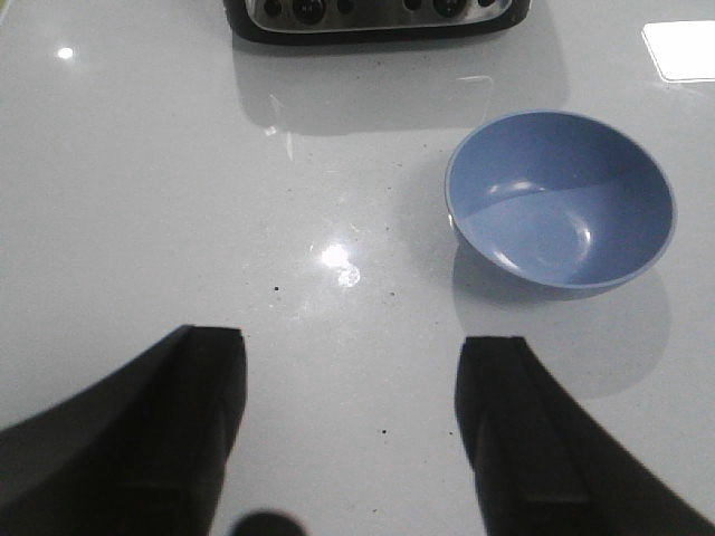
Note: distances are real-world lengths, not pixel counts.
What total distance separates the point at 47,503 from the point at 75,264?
36.2 cm

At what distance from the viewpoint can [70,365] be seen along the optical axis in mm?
347

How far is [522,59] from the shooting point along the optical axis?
47.7cm

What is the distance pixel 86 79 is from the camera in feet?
1.597

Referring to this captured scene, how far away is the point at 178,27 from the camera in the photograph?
0.522 m

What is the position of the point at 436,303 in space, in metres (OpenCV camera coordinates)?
(0.051, 0.039, 0.358)

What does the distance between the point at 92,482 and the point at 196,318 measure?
11.74 inches

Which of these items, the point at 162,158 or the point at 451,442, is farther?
the point at 162,158

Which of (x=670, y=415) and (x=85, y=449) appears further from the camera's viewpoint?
(x=670, y=415)

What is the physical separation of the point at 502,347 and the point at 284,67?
42.8 cm

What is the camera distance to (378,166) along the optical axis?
0.421 metres

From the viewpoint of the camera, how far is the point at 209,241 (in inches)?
15.39

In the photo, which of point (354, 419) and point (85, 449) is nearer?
point (85, 449)

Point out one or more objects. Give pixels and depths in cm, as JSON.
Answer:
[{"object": "blue bowl", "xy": [561, 199], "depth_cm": 38.9}]

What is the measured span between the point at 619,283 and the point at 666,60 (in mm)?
274

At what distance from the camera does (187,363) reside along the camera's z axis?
100 millimetres

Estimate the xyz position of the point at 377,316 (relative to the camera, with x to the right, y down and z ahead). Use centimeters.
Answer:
(1.2, 4.8, 35.4)

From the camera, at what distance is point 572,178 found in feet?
1.261
